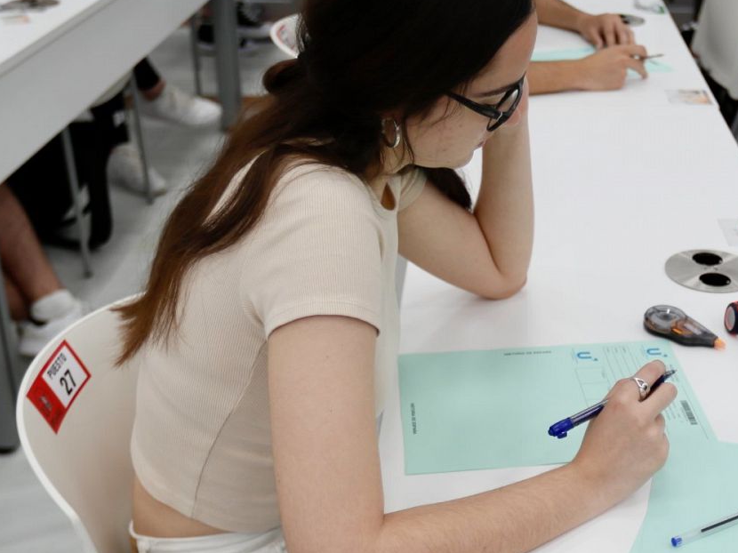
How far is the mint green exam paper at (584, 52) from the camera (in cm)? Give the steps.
Edge pixels: (534, 53), (672, 64)
True span ≈ 29.9 cm
Apparent span = √((672 − 534)² + (64 − 53)²) = 138 px
Focal length ≈ 1020 px
Depth = focal length × true span / apparent span = 1020 × 29.9 / 138 = 221.0 cm
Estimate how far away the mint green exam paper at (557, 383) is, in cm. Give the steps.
Edge pixels: (401, 417), (693, 395)
True span ≈ 31.0 cm
Apparent span = √((693 − 401)² + (417 − 395)²) = 293 px
Depth = focal length × true span / apparent span = 1020 × 31.0 / 293 = 107.9 cm
